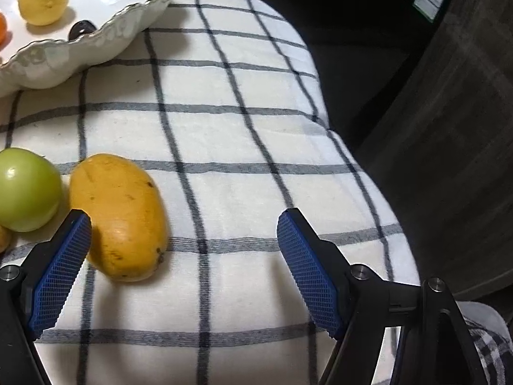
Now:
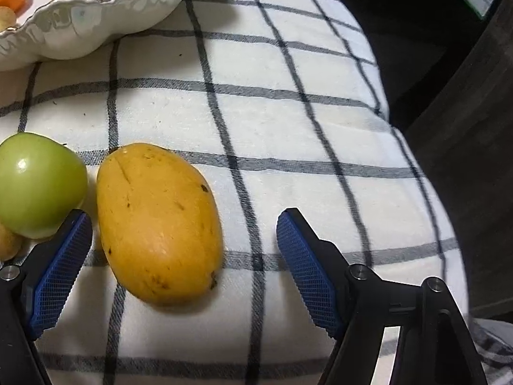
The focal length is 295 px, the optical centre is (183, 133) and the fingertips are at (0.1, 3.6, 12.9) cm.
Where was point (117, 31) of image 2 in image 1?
[84, 64]
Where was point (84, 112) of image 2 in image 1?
[59, 132]
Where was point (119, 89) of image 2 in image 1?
[87, 112]
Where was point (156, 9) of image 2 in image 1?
[115, 43]
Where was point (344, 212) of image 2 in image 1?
[280, 204]
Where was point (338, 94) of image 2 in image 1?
[276, 106]
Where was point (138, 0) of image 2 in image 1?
[98, 39]
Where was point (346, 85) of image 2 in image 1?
[285, 97]
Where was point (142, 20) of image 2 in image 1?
[104, 53]
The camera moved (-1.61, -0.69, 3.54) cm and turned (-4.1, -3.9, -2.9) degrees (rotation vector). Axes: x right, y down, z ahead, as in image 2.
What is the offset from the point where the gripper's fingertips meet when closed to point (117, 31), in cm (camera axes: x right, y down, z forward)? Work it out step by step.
Same point in image 1: (84, 64)
Lens distortion: too large to triangulate
Depth ~ 16.4 cm
Right of the camera ~ -3.9 cm
Down from the camera ~ -6.0 cm
Offset = (right, down, depth) - fingertips = (-3.9, -6.0, 16.4) - (0.1, 3.6, 12.9) = (-4.0, -9.6, 3.5) cm
Between the fingers? no
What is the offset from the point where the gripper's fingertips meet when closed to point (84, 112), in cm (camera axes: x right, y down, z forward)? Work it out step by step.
Same point in image 1: (59, 132)
Lens distortion: small
Corrected for the turn = (59, 132) rotated by (4.1, 3.9, 2.9) degrees = (82, 106)
Shift in y = 106 - 112 = -6 px, too small to triangulate
Depth ~ 17.2 cm
Right of the camera ~ -6.0 cm
Down from the camera ~ -1.3 cm
Offset = (right, down, depth) - fingertips = (-6.0, -1.3, 17.2) - (0.1, 3.6, 12.9) = (-6.1, -4.9, 4.3) cm
Between the fingers? no
